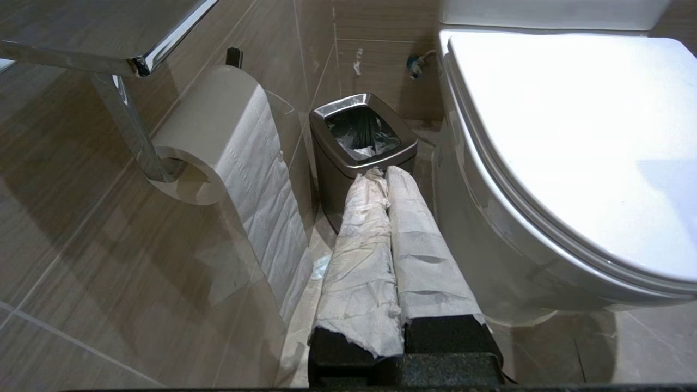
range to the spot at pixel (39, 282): 0.214 m
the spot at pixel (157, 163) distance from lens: 0.225 m
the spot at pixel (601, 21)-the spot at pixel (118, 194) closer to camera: the spot at pixel (118, 194)
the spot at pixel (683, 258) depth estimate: 0.357 m
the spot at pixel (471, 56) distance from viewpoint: 0.600 m
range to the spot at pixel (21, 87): 0.195 m
